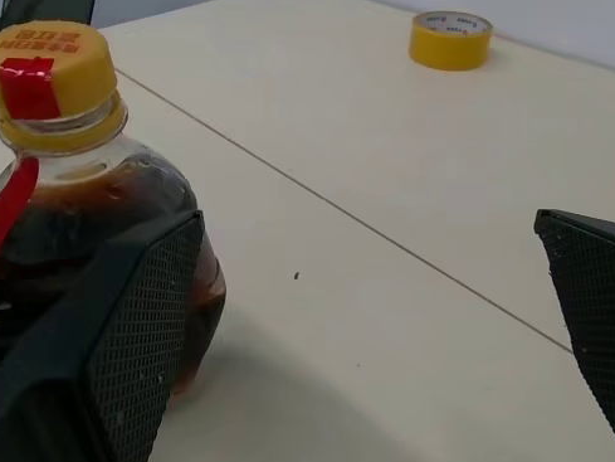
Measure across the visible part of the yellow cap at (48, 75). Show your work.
Physical span ≈ 3.3 cm
Endpoints: (33, 21), (69, 149)
Span in the image = √((69 − 33)² + (149 − 21)²) = 133 px
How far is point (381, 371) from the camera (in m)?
0.235
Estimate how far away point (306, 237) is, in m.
0.311
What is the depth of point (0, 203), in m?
0.134
